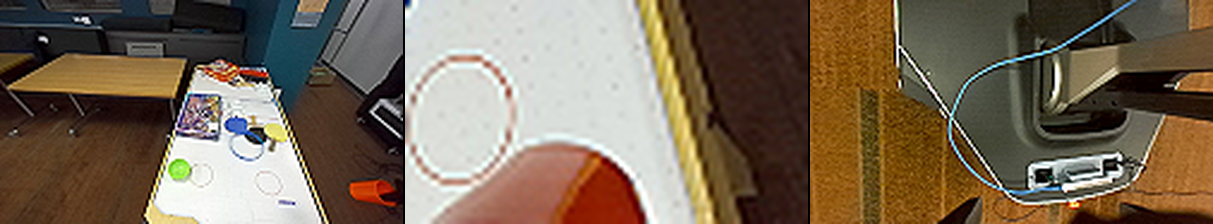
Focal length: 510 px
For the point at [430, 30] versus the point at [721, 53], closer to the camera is the point at [430, 30].
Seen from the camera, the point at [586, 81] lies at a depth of 17 in.
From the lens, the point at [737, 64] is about 45 in away.
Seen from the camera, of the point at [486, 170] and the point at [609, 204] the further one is the point at [486, 170].
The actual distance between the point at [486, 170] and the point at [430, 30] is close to 6 in.
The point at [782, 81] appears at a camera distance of 43 in.
